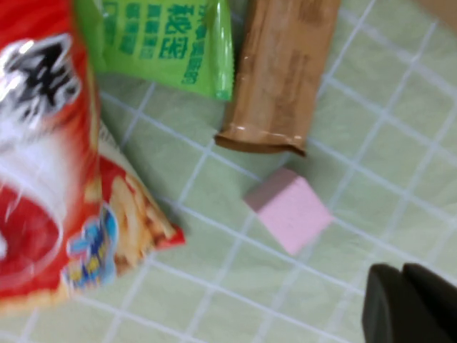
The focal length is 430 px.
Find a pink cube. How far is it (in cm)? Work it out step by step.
Pixel: (286, 204)
Edge pixels: (267, 180), (313, 238)
Apparent span = sqrt((313 - 267)^2 + (238 - 180)^2) = 74 px
Real span ≈ 4.9 cm
Distance = focal length * real span / apparent span = 430 * 4.9 / 74 = 28.5 cm
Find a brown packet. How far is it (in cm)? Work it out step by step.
Pixel: (289, 32)
Edge pixels: (239, 63), (319, 82)
Apparent span = sqrt((319 - 239)^2 + (82 - 63)^2) = 82 px
Real span ≈ 5.3 cm
Distance = focal length * real span / apparent span = 430 * 5.3 / 82 = 27.8 cm
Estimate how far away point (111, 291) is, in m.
0.29
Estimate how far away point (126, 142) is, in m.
0.27
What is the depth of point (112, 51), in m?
0.22
